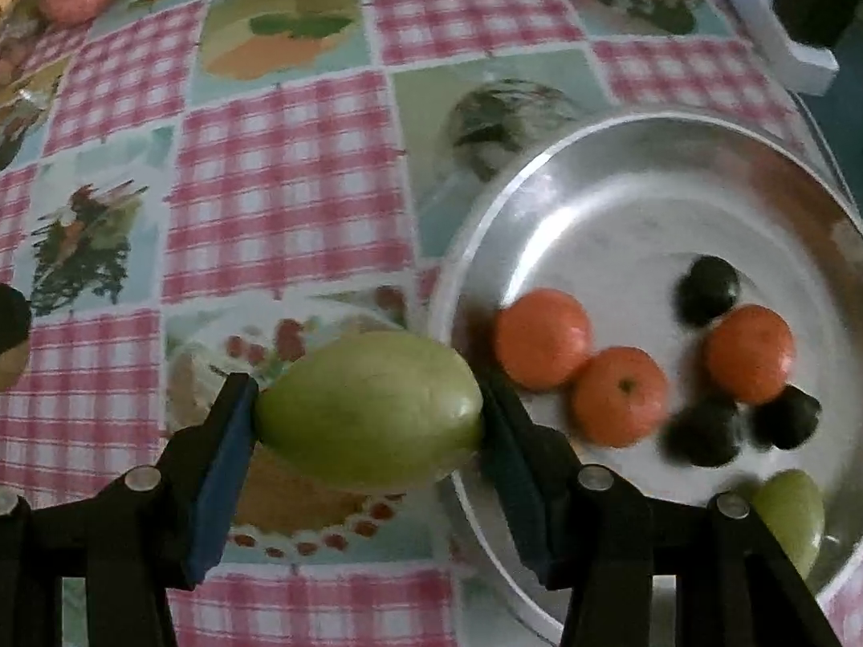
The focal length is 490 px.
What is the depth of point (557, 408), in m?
0.171
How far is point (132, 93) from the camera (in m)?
0.290
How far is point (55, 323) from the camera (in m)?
0.229
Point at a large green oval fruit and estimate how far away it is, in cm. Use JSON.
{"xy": [370, 411], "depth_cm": 9.4}
